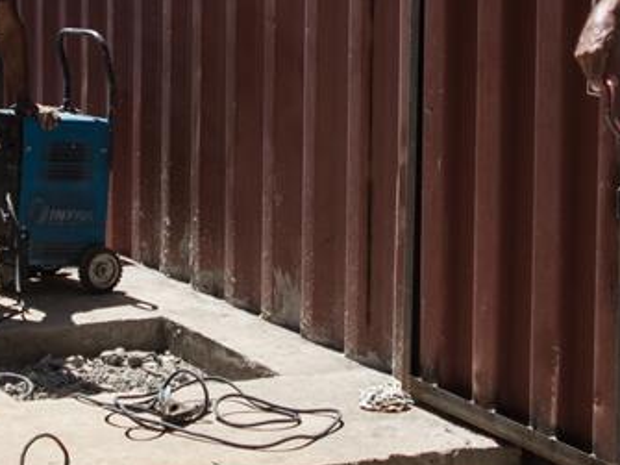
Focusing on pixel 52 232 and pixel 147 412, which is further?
pixel 52 232

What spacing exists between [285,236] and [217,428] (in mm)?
1515

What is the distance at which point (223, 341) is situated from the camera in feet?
22.9

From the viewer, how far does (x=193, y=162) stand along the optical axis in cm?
800

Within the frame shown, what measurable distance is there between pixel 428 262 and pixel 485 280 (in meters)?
0.36

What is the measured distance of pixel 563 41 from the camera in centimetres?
513

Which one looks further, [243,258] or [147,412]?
[243,258]

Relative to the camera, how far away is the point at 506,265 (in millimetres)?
5482

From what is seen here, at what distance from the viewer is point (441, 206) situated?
18.9ft

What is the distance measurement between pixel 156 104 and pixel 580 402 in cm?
359

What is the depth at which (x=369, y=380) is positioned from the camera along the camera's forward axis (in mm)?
6305

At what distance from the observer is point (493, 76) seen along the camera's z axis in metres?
5.44

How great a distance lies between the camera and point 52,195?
7699 millimetres

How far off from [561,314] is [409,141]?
950mm

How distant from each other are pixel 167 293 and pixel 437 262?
91.0 inches

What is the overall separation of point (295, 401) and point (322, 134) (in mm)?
1174

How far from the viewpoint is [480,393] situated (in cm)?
563

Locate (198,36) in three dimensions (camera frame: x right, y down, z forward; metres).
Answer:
(-0.46, -0.82, 7.87)

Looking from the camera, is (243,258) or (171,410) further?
(243,258)

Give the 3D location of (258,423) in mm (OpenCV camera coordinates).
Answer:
(-155, 580, 5808)

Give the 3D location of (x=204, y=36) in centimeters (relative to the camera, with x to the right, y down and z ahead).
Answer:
(-44, -81, 782)
